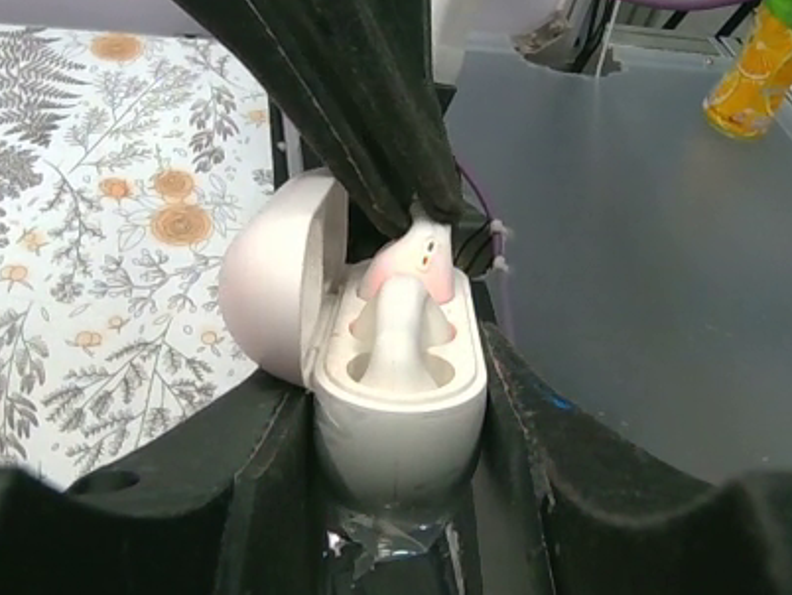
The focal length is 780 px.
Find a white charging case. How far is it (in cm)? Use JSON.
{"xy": [395, 450], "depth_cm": 9.7}
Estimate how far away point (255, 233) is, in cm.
10.5
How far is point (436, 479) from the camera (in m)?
0.101
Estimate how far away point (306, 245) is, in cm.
10.2
